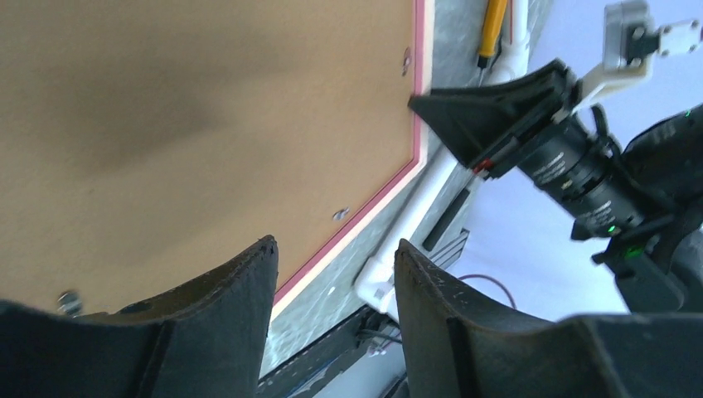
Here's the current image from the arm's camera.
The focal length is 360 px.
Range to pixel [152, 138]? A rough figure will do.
Maybe 17 centimeters.
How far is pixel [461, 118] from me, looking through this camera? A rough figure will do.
31 centimeters or so.
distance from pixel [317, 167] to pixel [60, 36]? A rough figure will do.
I'd say 16 centimeters.
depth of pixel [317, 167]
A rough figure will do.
Close to 27 centimeters.
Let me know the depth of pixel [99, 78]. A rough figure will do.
Maybe 14 centimeters.
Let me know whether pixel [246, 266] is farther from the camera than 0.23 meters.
no
